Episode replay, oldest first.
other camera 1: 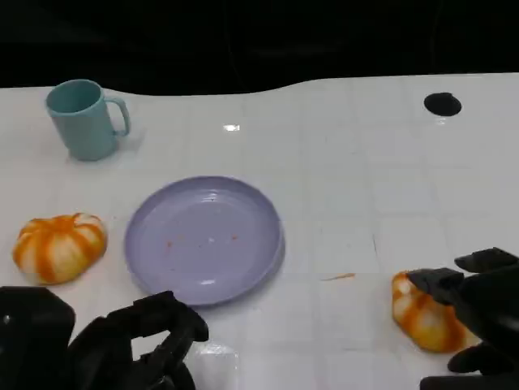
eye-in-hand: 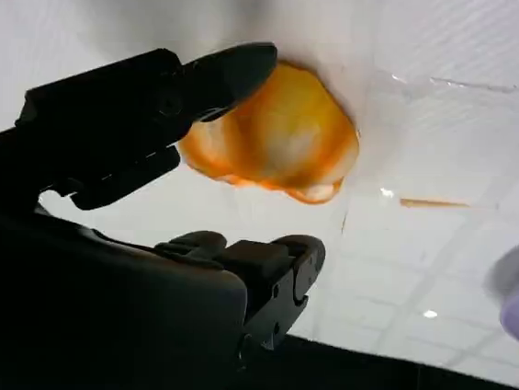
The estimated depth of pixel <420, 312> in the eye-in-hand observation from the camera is 0.355 m.
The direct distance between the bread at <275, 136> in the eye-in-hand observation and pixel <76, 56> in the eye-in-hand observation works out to 0.129 m.
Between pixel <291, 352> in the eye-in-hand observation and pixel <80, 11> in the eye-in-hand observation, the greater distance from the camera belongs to pixel <291, 352> in the eye-in-hand observation.
